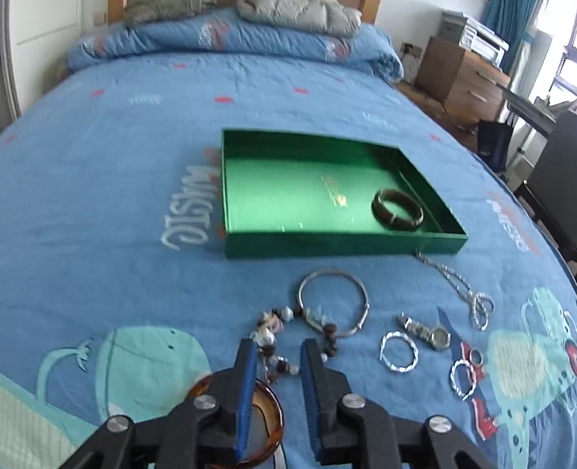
Report the point-to-point distance between the spot at (253, 464) and the spot at (495, 430).
A: 15.4 centimeters
B: 24.4 centimeters
B
What's the camera depth reading for the spot at (311, 275)?
A: 13.2 centimeters
B: 27.2 centimeters
C: 6.5 centimeters
D: 3.1 centimeters
B
Range to the spot at (253, 464)?
A: 15.2 centimeters
B: 32.3 centimeters
A
What's the z-distance of the spot at (140, 417) from the camera?
A: 26.4 centimeters
B: 15.9 centimeters
B
Looking at this photo, what's the depth of the spot at (146, 52)?
A: 94.9 centimeters
B: 156.6 centimeters
A
